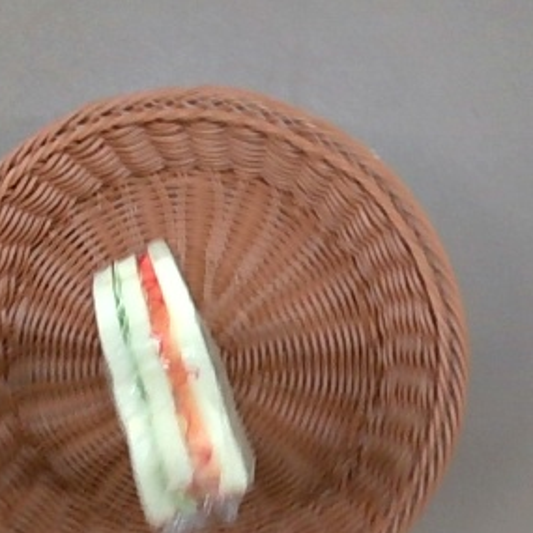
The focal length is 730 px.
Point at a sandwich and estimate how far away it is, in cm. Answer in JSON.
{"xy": [171, 397], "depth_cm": 34.1}
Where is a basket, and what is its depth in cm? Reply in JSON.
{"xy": [354, 279], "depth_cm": 41.6}
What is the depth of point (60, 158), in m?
0.373
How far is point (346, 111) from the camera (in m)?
0.414
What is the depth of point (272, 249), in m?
0.410
